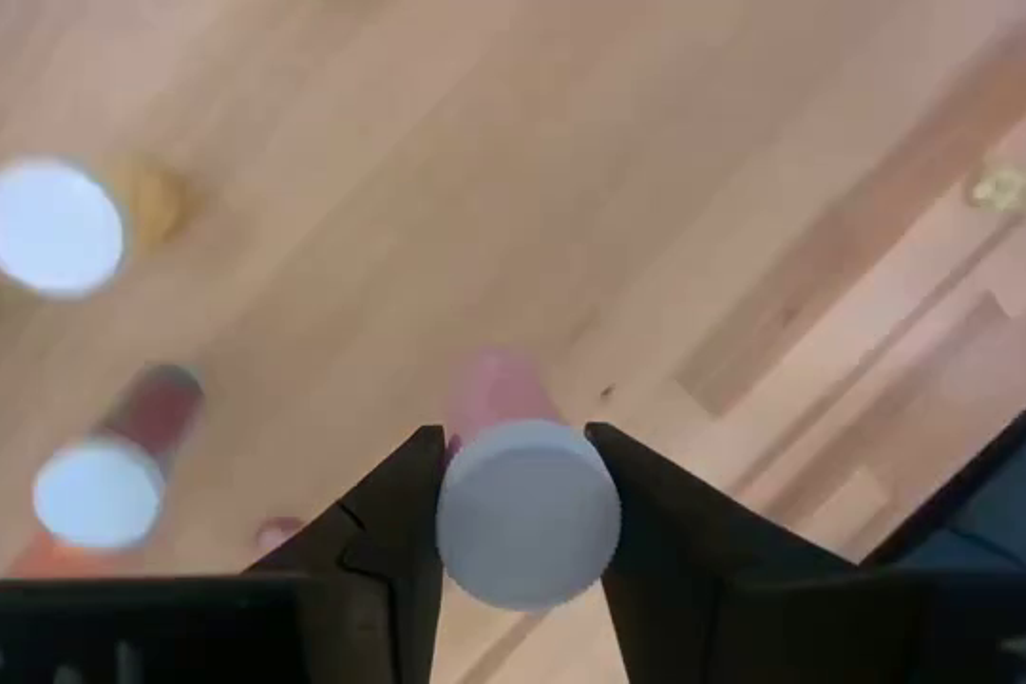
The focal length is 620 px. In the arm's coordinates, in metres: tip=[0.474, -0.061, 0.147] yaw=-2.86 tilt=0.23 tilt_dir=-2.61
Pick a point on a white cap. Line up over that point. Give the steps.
White cap: pixel (531, 504)
Spot straight below the gripper: (511, 455)
Gap right in the image ≈ -0.005 m (measured parallel to the ground, though from here the point appears right of the landing spot)
Gap up in the image ≈ 0.006 m (measured parallel to the ground, though from here the point appears below the landing spot)
Image right, in the arm's axes = (cos(yaw), sin(yaw)) = (cos(-2.86), sin(-2.86)) = (-0.961, -0.278)
Image up, in the arm's axes = (-sin(yaw), cos(yaw)) = (0.278, -0.961)
Move = gap right * image right + gap up * image up = -0.005 * (-0.961, -0.278) + 0.006 * (0.278, -0.961) = (0.006, -0.004) m
New position = tip + move = (0.474, -0.061) + (0.006, -0.004) = (0.480, -0.065) m
Distance to move = sqrt(0.006^2 + (-0.004)^2) = 0.007 m
Already lined up (within 0.02 m)? 0.007 < 0.02, so yes
